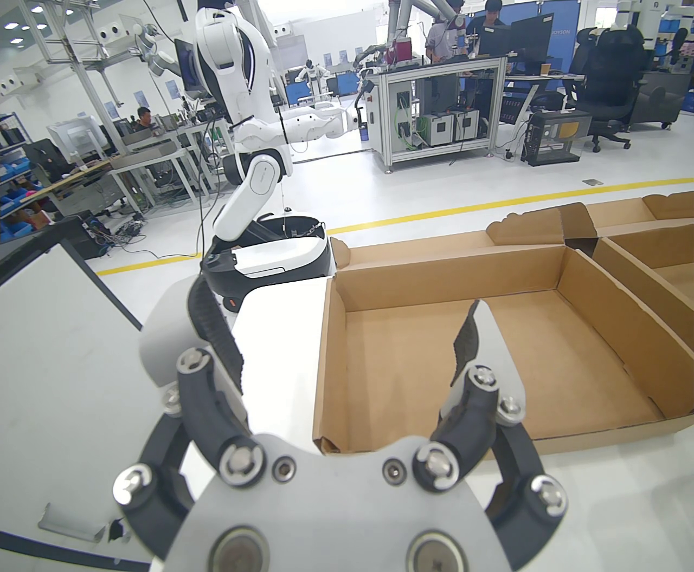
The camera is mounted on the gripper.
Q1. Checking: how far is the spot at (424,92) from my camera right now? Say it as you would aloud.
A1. Two hundred sixty-five centimetres.

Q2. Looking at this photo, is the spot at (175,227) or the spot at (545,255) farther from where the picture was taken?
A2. The spot at (175,227).

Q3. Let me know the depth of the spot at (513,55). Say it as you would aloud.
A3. Two hundred seventeen centimetres.

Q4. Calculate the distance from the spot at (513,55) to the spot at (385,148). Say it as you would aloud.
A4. One hundred thirty-eight centimetres.

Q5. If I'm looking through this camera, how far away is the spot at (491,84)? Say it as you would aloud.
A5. Two hundred forty-four centimetres.

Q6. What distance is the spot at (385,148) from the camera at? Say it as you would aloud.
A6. Two hundred sixty-nine centimetres.

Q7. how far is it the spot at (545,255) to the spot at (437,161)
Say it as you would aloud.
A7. Two hundred ninety-four centimetres.

